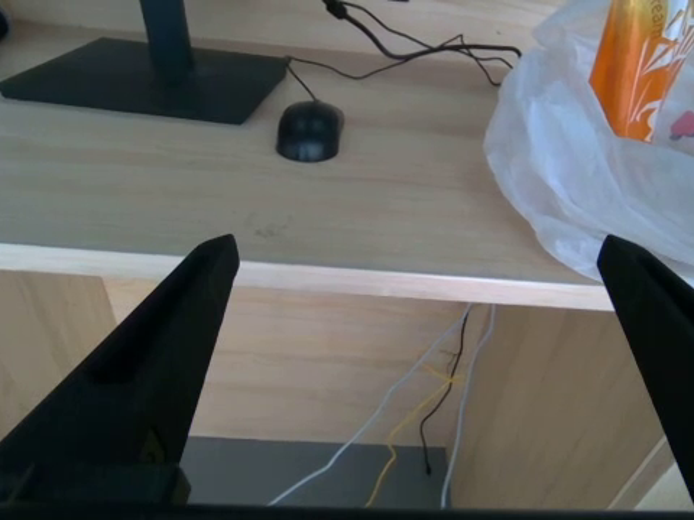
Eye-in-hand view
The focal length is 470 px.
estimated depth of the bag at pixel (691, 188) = 7.9 inches.
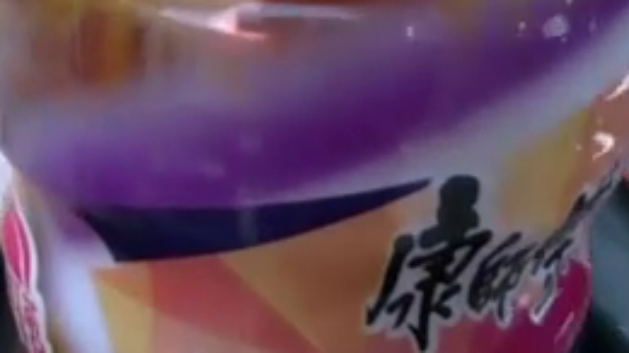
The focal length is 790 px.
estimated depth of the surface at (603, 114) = 2.7 inches.
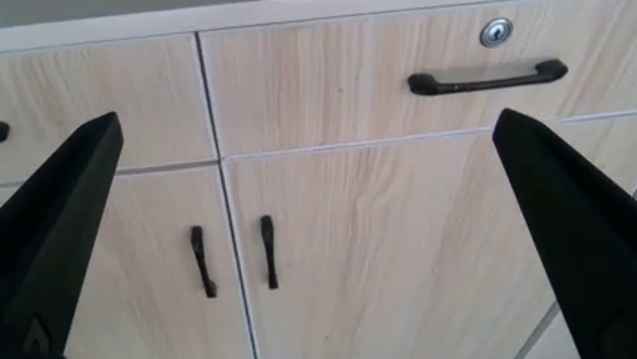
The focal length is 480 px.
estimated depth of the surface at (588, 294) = 3.6 inches.
